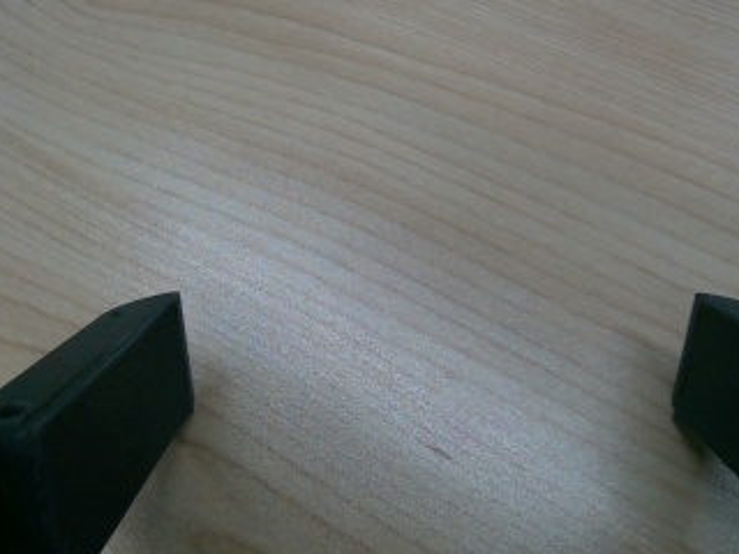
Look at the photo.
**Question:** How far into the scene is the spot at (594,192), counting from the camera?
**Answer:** about 117 millimeters

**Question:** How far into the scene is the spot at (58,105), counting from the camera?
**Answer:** about 135 millimeters

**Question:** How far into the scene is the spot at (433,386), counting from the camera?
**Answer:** about 98 millimeters

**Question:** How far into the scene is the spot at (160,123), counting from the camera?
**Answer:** about 131 millimeters

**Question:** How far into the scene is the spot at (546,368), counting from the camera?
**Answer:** about 98 millimeters

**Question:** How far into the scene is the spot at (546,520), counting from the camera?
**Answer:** about 86 millimeters

